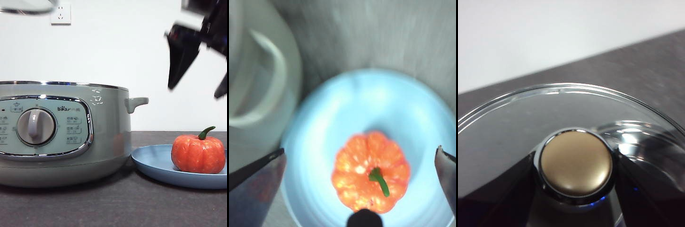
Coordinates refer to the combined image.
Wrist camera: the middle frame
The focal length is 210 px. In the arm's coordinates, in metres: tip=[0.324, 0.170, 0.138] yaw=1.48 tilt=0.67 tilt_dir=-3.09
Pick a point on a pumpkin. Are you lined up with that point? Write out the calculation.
Pumpkin: at (370, 173)
Going straight down, the gripper lands at: (368, 161)
Gap right in the picture ≈ 0.002 m
Gap up in the picture ≈ -0.011 m
Picture right, in the arm's axes = (cos(yaw), sin(yaw)) = (cos(1.48), sin(1.48)) = (0.091, 0.996)
Picture up, in the arm's axes = (-sin(yaw), cos(yaw)) = (-0.996, 0.091)
Move = gap right · picture right + gap up · picture up = 0.002 · (0.091, 0.996) + (-0.011) · (-0.996, 0.091) = (0.011, 0.001) m
Target = tip + move = (0.324, 0.170) + (0.011, 0.001) = (0.335, 0.171) m
Length of the move = √(0.011² + 0.001²) = 0.011 m
Lined up (within 0.02 m)? 0.011 < 0.02, so yes
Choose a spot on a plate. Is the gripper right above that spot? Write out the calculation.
Plate: at (372, 104)
Going straight down, the gripper lands at: (368, 161)
Gap right in the picture ≈ 0.001 m
Gap up in the picture ≈ 0.073 m
Picture right, in the arm's axes = (cos(yaw), sin(yaw)) = (cos(1.48), sin(1.48)) = (0.091, 0.996)
Picture up, in the arm's axes = (-sin(yaw), cos(yaw)) = (-0.996, 0.091)
Move = gap right · picture right + gap up · picture up = 0.001 · (0.091, 0.996) + 0.073 · (-0.996, 0.091) = (-0.073, 0.008) m
Target = tip + move = (0.324, 0.170) + (-0.073, 0.008) = (0.251, 0.178) m
Length of the move = √((-0.073)² + 0.008²) = 0.073 m
Lined up (within 0.02 m)? 0.073 ≥ 0.02, so no
